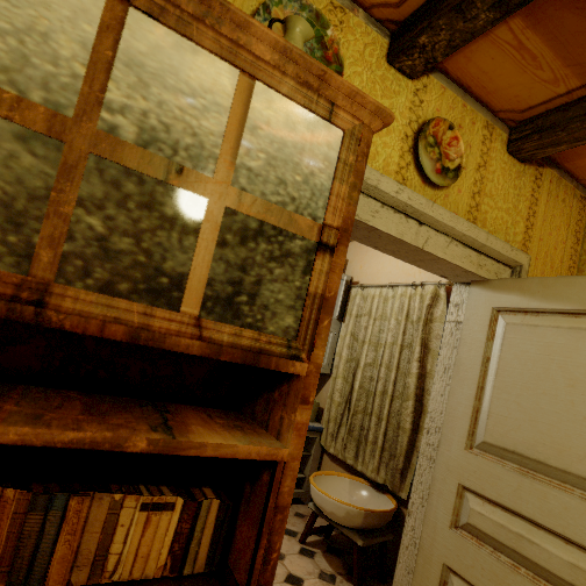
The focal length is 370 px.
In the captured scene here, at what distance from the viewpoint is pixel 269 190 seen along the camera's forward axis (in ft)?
2.70

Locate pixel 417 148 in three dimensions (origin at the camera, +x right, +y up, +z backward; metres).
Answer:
(0.54, 0.63, -1.70)

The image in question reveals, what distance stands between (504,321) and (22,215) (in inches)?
73.5

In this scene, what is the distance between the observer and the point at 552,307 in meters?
1.62

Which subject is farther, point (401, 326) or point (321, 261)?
point (401, 326)

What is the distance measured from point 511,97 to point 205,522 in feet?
7.00

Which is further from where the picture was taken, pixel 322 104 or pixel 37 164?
pixel 322 104

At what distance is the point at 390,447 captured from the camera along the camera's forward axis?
307 centimetres

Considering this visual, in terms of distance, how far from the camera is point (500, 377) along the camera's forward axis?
1.71 m

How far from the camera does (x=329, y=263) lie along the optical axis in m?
0.89

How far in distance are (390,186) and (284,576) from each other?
8.61ft

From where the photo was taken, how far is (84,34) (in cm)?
65

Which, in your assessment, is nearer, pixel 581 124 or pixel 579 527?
pixel 579 527

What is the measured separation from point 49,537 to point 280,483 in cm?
51

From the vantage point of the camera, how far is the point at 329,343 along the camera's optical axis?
13.4 ft

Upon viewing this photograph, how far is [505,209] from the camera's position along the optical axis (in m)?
2.01

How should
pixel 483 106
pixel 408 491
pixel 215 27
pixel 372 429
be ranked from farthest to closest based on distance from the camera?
pixel 372 429 > pixel 408 491 > pixel 483 106 > pixel 215 27

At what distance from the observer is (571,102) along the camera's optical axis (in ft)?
5.85

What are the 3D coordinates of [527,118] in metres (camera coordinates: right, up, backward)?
(1.14, 0.85, -1.93)

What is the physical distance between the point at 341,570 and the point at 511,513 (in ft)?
5.82

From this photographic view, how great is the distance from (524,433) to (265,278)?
4.61ft

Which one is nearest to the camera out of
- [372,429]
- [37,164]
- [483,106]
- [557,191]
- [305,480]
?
[37,164]

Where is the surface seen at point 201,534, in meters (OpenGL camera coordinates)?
(-0.24, -0.62, -0.92)
